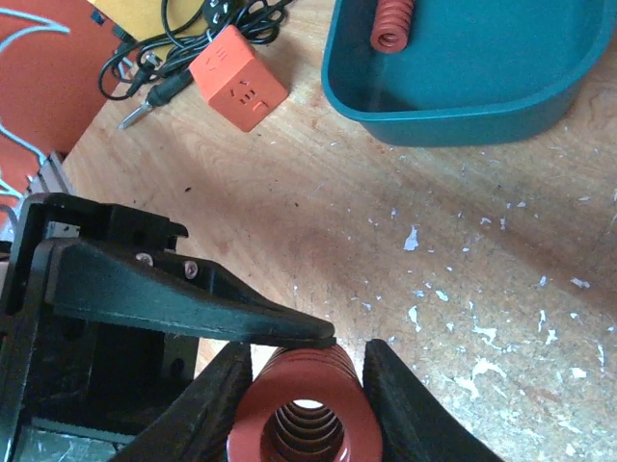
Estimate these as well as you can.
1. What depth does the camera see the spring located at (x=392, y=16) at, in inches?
about 11.5 inches
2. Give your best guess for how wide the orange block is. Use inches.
about 3.1 inches
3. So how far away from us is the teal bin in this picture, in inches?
about 10.6 inches
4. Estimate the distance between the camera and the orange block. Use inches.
about 12.8 inches
